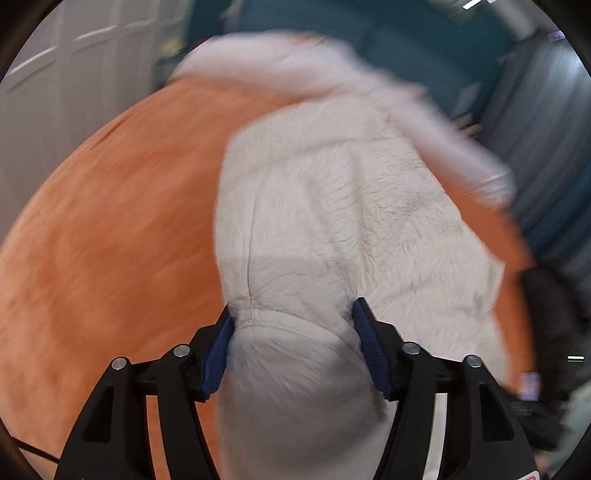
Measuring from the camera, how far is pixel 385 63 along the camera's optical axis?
114.1 centimetres

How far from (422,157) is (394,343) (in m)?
0.896

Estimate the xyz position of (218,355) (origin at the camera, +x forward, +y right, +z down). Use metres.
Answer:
(0.083, -0.032, 0.044)

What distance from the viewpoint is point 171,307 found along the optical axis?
215 millimetres

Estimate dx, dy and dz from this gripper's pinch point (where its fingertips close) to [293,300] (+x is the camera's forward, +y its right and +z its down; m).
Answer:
(-0.017, -0.001, -0.009)

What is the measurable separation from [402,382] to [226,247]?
118 mm

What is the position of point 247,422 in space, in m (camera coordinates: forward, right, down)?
(0.086, -0.024, 0.085)

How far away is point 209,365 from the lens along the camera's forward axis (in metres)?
0.071

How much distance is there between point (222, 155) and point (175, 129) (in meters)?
0.161

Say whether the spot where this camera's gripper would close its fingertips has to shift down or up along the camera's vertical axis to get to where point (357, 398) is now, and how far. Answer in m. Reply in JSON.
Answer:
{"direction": "down", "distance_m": 0.039}

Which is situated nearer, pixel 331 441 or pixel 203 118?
pixel 331 441

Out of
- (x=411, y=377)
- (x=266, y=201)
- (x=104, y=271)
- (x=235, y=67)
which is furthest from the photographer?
(x=235, y=67)

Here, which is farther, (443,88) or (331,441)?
(443,88)

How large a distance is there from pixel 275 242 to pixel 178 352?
82mm

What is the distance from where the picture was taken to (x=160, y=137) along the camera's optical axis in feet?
1.252

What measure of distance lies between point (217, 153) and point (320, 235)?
0.355 m

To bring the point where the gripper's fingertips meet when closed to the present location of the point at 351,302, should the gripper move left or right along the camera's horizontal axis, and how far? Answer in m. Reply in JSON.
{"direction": "right", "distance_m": 0.029}

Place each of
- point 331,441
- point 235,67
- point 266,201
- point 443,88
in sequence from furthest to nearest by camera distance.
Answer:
1. point 443,88
2. point 235,67
3. point 266,201
4. point 331,441

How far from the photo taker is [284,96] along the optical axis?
694 mm

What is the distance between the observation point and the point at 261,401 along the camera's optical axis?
89mm

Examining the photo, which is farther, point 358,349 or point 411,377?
point 358,349

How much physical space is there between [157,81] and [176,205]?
5.349 ft

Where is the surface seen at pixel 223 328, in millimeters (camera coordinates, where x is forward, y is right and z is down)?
(96, -33, 36)

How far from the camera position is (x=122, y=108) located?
917 millimetres

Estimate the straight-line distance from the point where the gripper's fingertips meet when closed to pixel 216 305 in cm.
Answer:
14.1

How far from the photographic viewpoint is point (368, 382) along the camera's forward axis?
0.096 metres

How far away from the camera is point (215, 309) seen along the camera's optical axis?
23.4 centimetres
